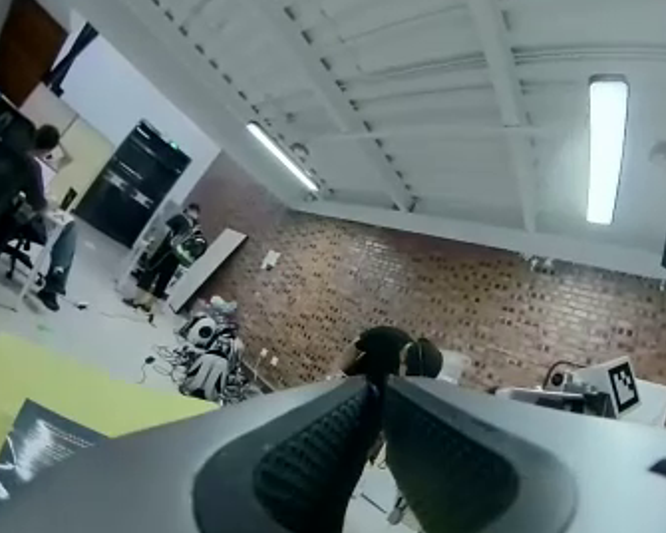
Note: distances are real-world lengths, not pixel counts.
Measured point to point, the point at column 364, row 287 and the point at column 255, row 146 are 2.62 m apart.
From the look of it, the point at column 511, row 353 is 2.28 m from the camera.
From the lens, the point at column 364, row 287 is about 3.54 m away.
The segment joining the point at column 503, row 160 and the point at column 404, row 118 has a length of 0.97 m.
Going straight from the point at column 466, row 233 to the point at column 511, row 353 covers 1.35 m.
